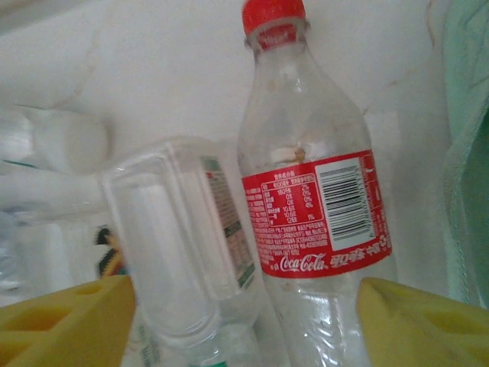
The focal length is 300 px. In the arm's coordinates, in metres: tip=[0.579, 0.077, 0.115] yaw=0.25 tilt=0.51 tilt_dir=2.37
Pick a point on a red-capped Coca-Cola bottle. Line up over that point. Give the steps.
Red-capped Coca-Cola bottle: at (313, 192)
Spot straight below the gripper: (270, 258)
Offset right in the image ≈ 0.018 m
Offset up in the image ≈ 0.030 m
Image right, in the arm's axes = (cos(yaw), sin(yaw)) = (cos(0.25), sin(0.25)) = (0.969, 0.247)
Image up, in the arm's axes = (-sin(yaw), cos(yaw)) = (-0.247, 0.969)
Move = offset right · image right + offset up · image up = 0.018 · (0.969, 0.247) + 0.030 · (-0.247, 0.969) = (0.010, 0.034) m
New position = tip + move = (0.579, 0.077) + (0.010, 0.034) = (0.589, 0.111) m
Distance to move = √(0.010² + 0.034²) = 0.035 m
Lined up to begin with (within 0.02 m)? 0.035 ≥ 0.02, so no
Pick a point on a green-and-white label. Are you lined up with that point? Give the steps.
Green-and-white label: at (227, 219)
Spot straight below the gripper: (270, 258)
Offset right in the image ≈ -0.028 m
Offset up in the image ≈ 0.012 m
Image right, in the arm's axes = (cos(yaw), sin(yaw)) = (cos(0.25), sin(0.25)) = (0.969, 0.247)
Image up, in the arm's axes = (-sin(yaw), cos(yaw)) = (-0.247, 0.969)
Move = offset right · image right + offset up · image up = -0.028 · (0.969, 0.247) + 0.012 · (-0.247, 0.969) = (-0.030, 0.005) m
New position = tip + move = (0.579, 0.077) + (-0.030, 0.005) = (0.549, 0.082) m
Distance to move = √((-0.030)² + 0.005²) = 0.030 m
Lined up (within 0.02 m)? 0.030 ≥ 0.02, so no
